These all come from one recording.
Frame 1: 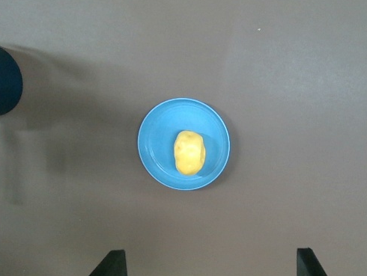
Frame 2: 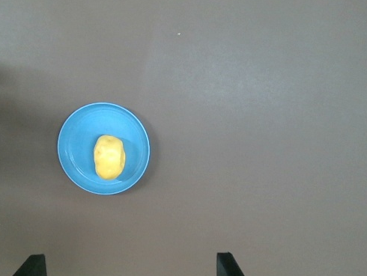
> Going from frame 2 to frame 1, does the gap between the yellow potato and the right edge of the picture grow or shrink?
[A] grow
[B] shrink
B
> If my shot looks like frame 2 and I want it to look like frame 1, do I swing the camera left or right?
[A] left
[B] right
A
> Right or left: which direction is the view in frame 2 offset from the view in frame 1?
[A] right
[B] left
A
